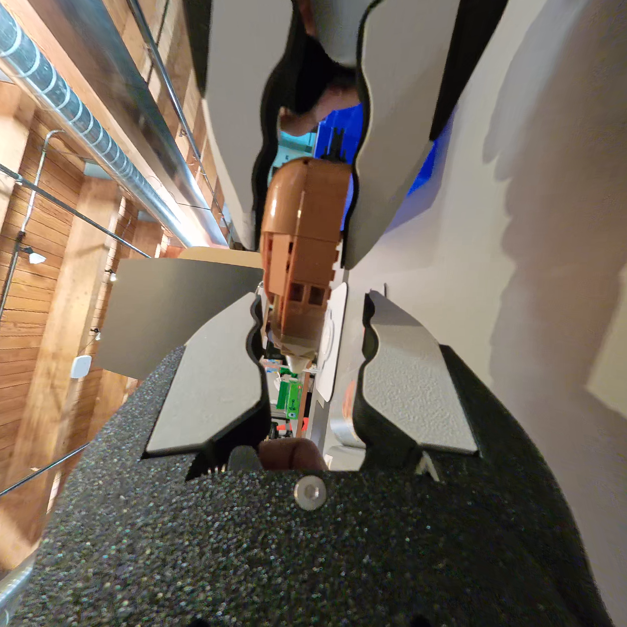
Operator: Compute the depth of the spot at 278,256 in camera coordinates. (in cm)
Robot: 10.1 cm
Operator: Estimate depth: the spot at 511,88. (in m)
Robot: 0.168 m
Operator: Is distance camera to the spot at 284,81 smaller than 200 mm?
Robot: Yes
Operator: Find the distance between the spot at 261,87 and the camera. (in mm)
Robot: 90 mm
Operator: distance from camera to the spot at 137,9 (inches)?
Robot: 111.7 in
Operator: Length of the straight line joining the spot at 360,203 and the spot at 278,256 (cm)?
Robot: 3.7 cm
